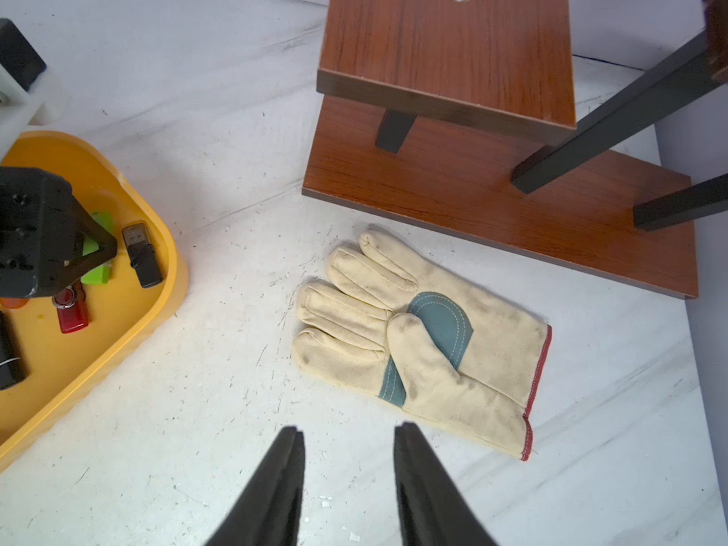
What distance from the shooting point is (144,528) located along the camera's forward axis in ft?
0.764

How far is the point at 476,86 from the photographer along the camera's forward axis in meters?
0.173

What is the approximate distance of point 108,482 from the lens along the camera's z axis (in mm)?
233

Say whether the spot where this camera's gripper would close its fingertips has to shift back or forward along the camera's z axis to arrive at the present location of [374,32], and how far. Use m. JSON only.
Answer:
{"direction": "forward", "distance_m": 0.072}

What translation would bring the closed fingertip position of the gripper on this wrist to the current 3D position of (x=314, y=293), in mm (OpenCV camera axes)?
(-43, -31, 190)

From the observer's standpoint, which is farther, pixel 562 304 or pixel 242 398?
pixel 562 304

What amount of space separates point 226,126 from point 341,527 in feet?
1.208

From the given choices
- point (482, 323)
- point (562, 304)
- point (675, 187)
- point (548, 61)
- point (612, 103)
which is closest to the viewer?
point (548, 61)

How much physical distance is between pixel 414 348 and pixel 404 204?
13.5 cm

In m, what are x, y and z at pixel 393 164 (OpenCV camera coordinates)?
(0.030, -0.107, 0.323)

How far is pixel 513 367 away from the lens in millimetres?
316

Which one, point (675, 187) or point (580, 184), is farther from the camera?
point (675, 187)

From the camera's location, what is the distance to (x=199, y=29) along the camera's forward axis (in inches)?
12.58

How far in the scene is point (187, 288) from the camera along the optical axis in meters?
0.259

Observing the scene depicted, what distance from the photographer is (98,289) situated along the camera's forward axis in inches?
9.94

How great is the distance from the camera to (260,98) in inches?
12.62

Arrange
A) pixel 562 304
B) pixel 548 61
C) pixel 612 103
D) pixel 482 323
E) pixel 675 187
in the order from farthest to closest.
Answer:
pixel 675 187
pixel 562 304
pixel 482 323
pixel 612 103
pixel 548 61

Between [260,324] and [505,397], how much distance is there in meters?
0.244

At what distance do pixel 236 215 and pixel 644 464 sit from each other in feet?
1.580

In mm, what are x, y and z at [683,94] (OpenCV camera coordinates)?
(206, -108, 208)

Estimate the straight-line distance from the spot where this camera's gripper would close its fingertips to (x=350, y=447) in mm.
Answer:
207

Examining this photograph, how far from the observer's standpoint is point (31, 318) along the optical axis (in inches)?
9.34

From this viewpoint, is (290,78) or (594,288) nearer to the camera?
(290,78)

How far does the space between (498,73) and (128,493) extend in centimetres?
38.2

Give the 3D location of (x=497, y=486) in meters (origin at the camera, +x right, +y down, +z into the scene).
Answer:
(0.125, 0.188, 0.300)

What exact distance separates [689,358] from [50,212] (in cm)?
60.1

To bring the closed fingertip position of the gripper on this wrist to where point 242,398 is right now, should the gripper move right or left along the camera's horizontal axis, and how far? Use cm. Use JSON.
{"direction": "left", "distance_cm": 10.3}
